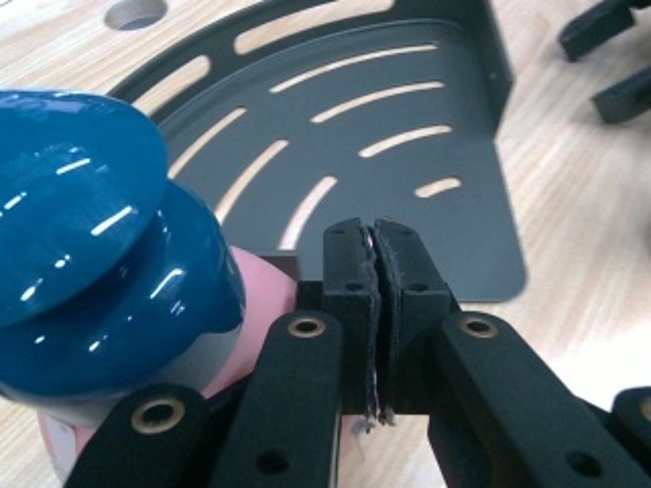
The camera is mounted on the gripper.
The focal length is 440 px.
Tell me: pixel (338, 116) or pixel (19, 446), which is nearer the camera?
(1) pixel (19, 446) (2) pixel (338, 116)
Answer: 1
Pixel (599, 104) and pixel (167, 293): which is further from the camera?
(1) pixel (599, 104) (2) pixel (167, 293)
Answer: 1
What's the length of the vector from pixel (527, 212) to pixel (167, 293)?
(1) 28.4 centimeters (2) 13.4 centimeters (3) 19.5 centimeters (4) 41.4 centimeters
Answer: 3
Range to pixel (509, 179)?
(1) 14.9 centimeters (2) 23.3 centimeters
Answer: 2
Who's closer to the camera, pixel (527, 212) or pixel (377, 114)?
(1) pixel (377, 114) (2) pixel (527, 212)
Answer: 2
